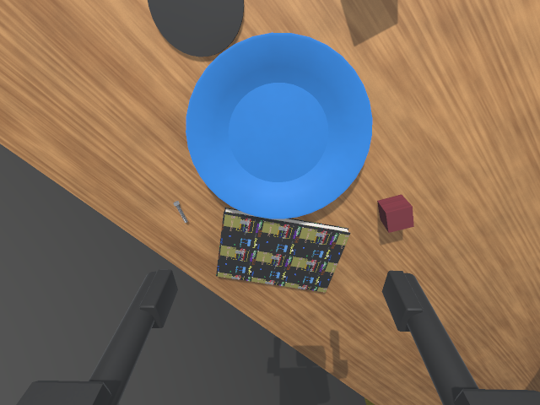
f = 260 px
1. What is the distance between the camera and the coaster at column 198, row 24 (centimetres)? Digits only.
27.3
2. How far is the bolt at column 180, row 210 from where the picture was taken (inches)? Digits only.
15.1
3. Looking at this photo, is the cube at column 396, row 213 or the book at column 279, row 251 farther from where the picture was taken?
book
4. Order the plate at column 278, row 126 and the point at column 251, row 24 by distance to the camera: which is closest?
point at column 251, row 24
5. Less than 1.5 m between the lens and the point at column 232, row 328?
Yes.
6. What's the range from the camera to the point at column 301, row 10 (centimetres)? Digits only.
27.0
